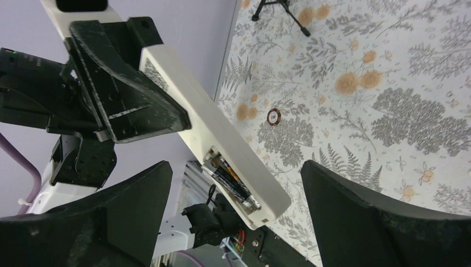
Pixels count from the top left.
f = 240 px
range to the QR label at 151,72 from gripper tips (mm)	94
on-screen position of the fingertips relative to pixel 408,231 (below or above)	above
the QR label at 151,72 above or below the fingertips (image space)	above
